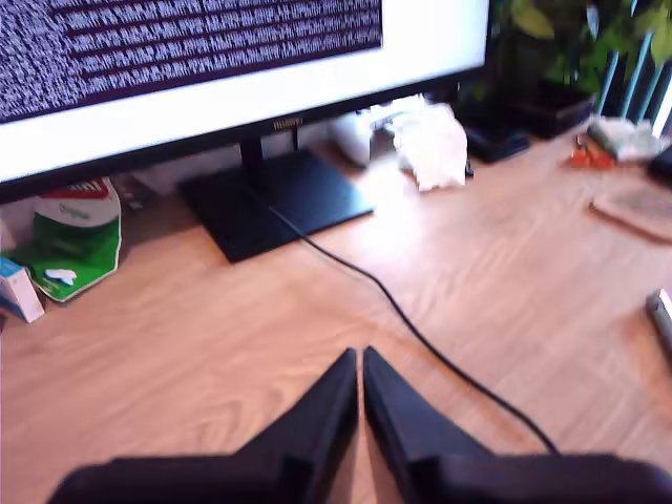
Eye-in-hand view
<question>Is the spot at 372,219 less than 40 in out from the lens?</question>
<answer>Yes.</answer>
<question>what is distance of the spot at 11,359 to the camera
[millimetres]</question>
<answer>About 386 mm from the camera.</answer>
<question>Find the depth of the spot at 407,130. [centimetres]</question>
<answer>Its depth is about 59.3 cm.</answer>
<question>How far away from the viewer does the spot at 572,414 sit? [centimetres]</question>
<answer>That's 34.4 cm.</answer>
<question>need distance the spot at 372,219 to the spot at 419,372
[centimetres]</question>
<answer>It comes to 21.7 cm.</answer>
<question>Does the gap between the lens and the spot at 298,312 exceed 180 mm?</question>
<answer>Yes.</answer>
